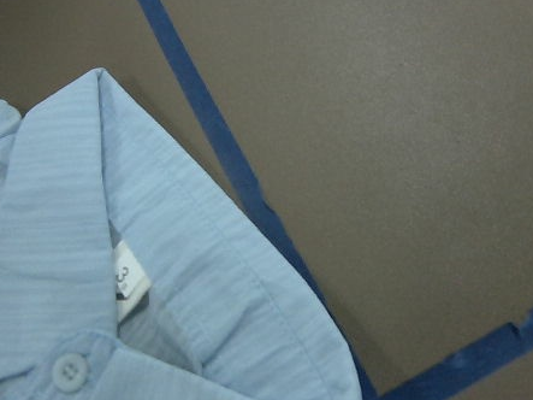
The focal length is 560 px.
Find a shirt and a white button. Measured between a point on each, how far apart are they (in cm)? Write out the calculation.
Shirt: pixel (231, 358), depth ≈ 18.5 cm
White button: pixel (70, 368), depth ≈ 19.2 cm
Offset across the image ≈ 5.7 cm
Depth offset = 19.2 − 18.5 = 0.7 cm
Total distance = √(offset across the image² + depth offset²) = √(5.7² + 0.7²) = 5.7 cm
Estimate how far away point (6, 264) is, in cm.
21.8
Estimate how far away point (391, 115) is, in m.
0.218
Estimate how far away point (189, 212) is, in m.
0.214
